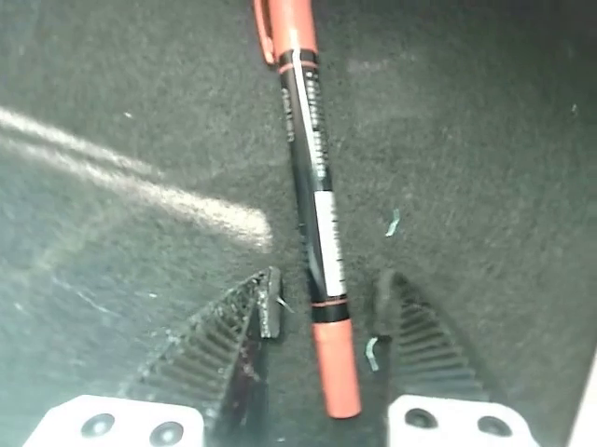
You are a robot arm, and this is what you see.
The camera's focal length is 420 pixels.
Range to the black pen at pixel [312, 196]?
=> 127 mm.
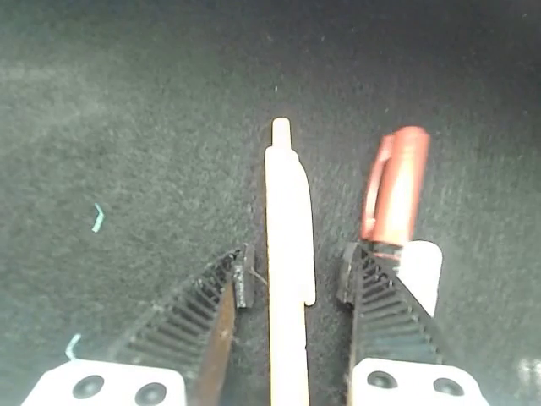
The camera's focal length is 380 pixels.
Range to the red pen at pixel [396, 186]?
=> 132 mm.
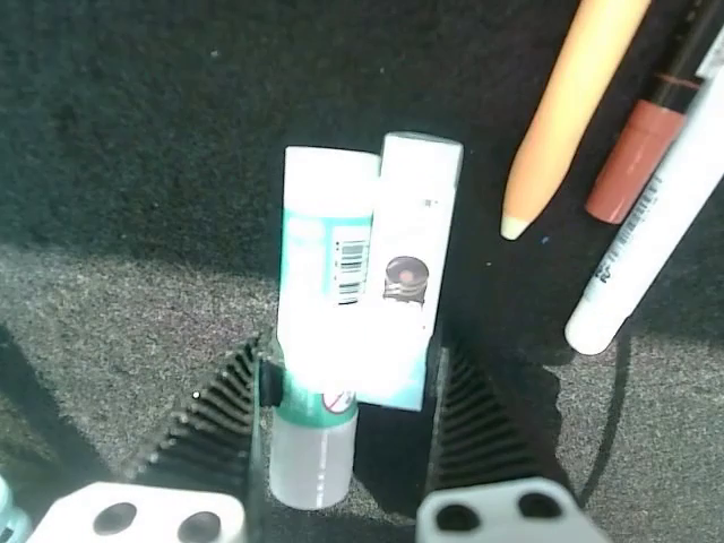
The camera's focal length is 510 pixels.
Range to the point at [701, 313]?
=> 132 mm.
